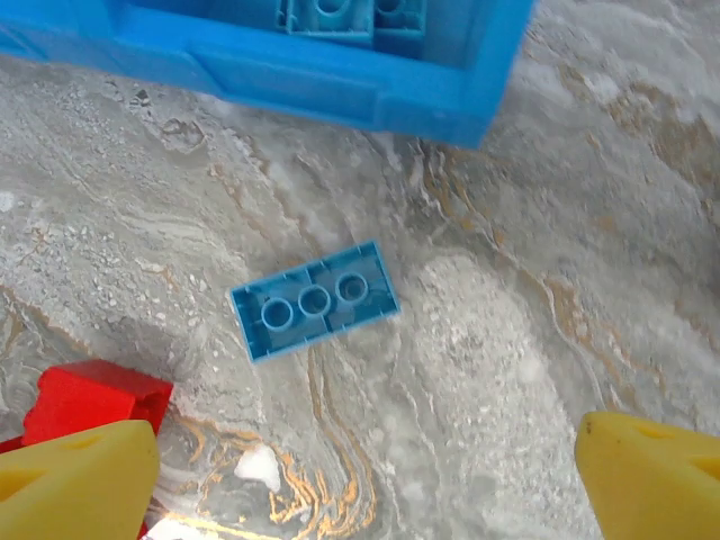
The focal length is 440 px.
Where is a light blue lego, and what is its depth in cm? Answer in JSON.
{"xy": [288, 309], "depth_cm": 19.1}
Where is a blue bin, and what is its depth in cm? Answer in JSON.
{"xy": [243, 51], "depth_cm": 15.5}
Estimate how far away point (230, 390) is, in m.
0.20
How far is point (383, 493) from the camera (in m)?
0.19
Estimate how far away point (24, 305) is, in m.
0.21
